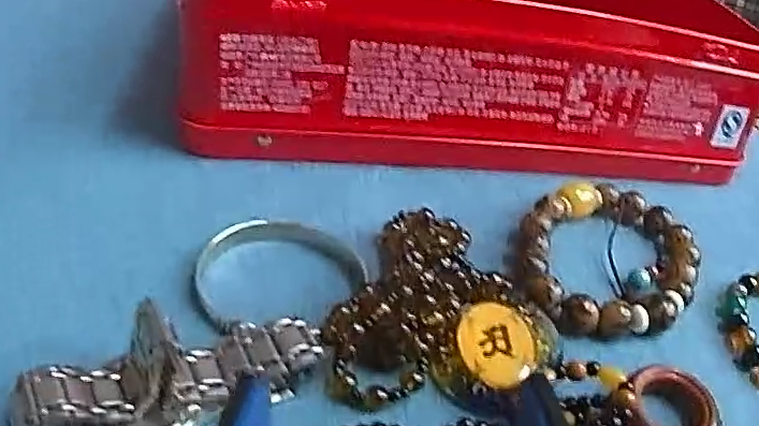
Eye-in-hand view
Input: Which direction, left or right, would you tug the steel watch to get it farther from the middle of the image?
Output: Left.
Input: For a person facing the camera, which one is on their left, the yellow pendant or the steel watch?
Output: The yellow pendant.
